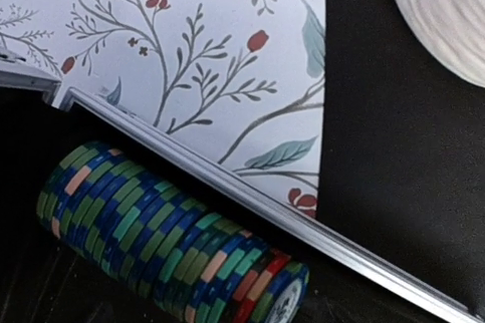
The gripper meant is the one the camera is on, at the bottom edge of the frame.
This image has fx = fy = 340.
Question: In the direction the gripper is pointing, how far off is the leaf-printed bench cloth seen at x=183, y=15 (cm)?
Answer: 8.4 cm

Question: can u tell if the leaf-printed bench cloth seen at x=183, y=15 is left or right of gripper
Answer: left

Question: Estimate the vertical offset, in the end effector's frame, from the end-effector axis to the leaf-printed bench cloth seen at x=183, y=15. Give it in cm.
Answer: up: 7.8 cm

